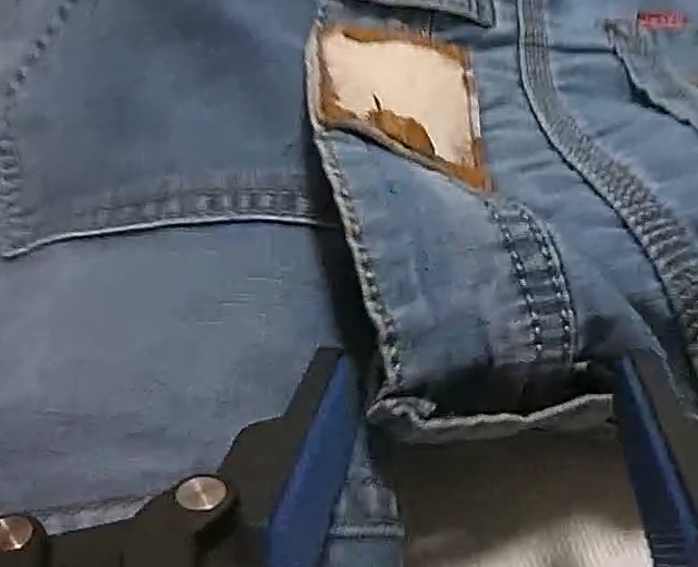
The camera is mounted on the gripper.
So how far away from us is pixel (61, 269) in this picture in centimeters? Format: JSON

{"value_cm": 14.6}

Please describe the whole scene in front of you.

My two black and blue gripper fingers are open over faded blue denim clothing with thick stitched seams. A worn patch, pale in the middle with brown edges, is sewn onto the denim. A pale grey surface shows at the bottom, between my fingers.

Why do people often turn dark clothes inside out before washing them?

To help stop the colour fading

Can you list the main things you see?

Blue denim, a brown-and-white patch, gripper fingers

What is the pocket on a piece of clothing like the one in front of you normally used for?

Carrying small personal items

